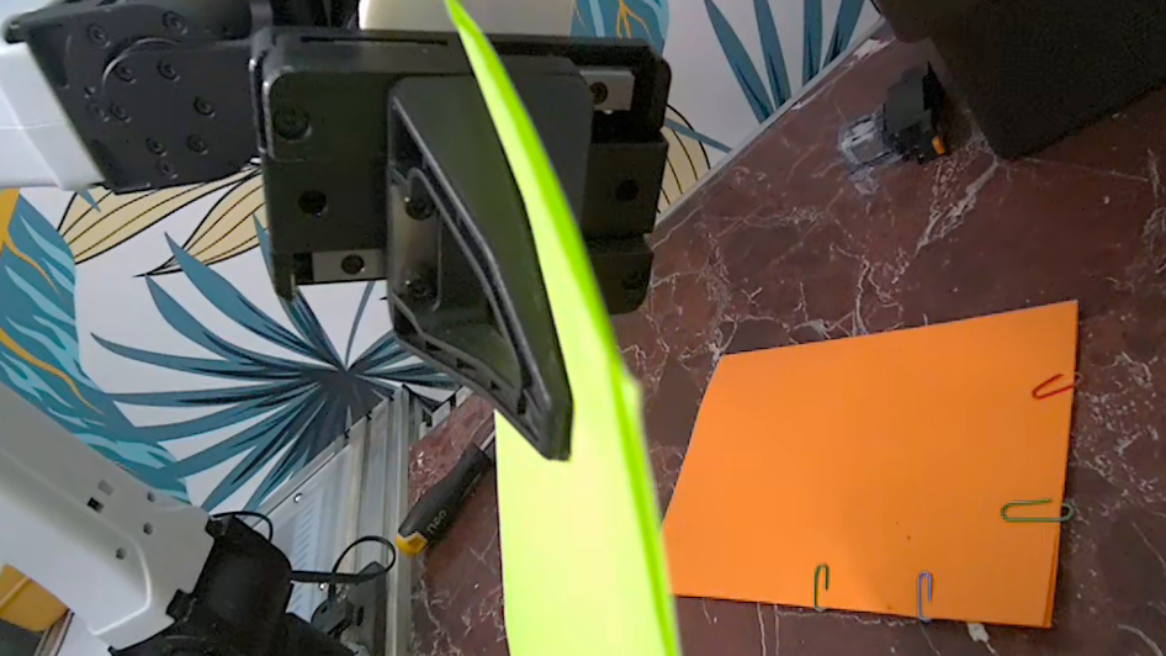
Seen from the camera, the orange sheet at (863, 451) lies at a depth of 41 centimetres.
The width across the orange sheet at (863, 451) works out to 14 centimetres.
